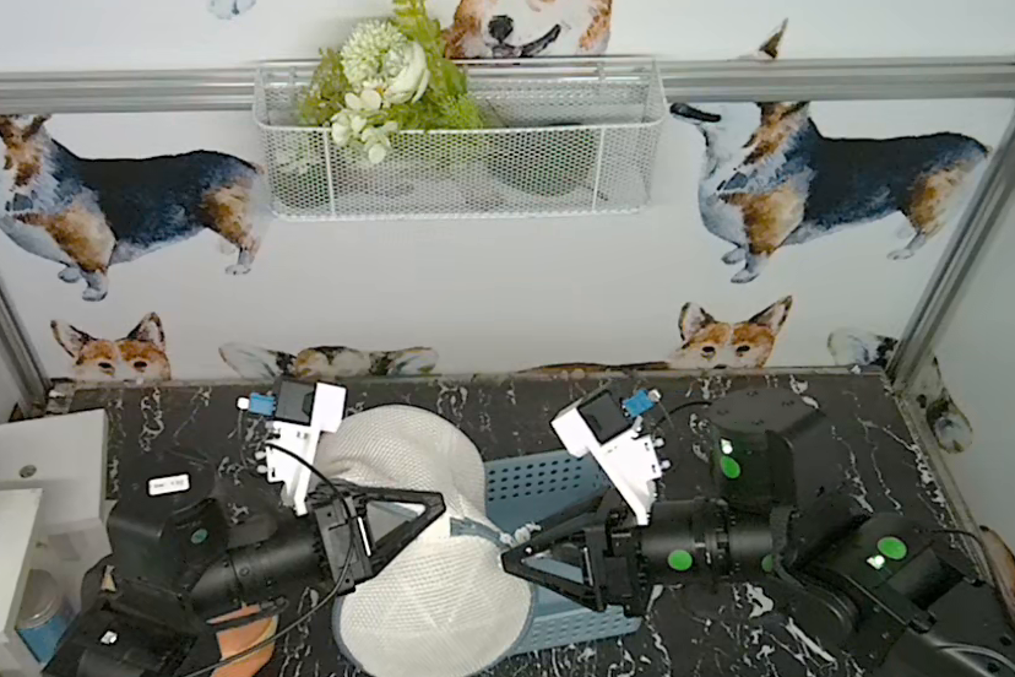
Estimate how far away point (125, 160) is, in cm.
101.2
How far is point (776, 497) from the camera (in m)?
0.56
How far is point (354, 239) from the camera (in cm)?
111.3
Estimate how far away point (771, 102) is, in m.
0.99
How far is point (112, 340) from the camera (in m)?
1.23
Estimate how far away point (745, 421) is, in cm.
55.3
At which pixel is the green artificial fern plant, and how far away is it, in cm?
(392, 76), 78.9 cm
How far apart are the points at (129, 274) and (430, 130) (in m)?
0.48
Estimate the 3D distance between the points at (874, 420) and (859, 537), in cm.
74.0
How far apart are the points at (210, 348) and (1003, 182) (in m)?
0.98
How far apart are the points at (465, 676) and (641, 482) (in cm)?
24.0
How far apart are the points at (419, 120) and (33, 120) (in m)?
0.44
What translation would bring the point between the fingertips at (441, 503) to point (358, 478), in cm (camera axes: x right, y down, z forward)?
-5.9, -1.8, -1.5
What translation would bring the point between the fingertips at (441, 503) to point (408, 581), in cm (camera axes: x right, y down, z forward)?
-2.4, 5.9, 1.4
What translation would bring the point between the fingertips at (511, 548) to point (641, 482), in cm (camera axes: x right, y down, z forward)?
8.3, -5.0, -5.4
